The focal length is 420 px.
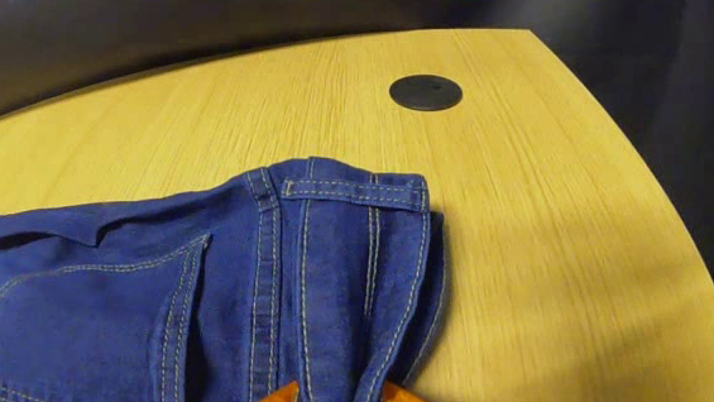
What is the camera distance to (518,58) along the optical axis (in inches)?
13.57

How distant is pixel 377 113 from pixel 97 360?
255 mm

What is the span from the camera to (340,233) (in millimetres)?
171

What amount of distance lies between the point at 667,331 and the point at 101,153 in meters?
0.427

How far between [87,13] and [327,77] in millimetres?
274

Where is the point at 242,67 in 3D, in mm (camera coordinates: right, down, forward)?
(-112, -151, 374)

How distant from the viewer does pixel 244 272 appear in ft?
0.554

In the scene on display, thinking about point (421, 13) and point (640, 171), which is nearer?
point (640, 171)

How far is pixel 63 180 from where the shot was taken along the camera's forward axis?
11.17 inches

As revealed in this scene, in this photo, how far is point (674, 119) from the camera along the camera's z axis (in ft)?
1.295

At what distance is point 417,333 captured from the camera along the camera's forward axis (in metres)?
0.159

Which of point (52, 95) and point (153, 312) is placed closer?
point (153, 312)

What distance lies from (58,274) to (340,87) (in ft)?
0.854

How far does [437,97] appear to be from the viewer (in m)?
0.303

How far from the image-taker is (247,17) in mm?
351

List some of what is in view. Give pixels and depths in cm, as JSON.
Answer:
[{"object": "wooden table", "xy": [566, 266], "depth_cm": 18.9}, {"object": "back pocket", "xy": [87, 347], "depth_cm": 14.0}, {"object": "jeans", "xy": [138, 316], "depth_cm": 15.5}]

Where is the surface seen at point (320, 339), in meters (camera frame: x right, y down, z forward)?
(-0.013, 0.055, 0.136)

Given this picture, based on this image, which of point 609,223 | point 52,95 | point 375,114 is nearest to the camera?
point 609,223
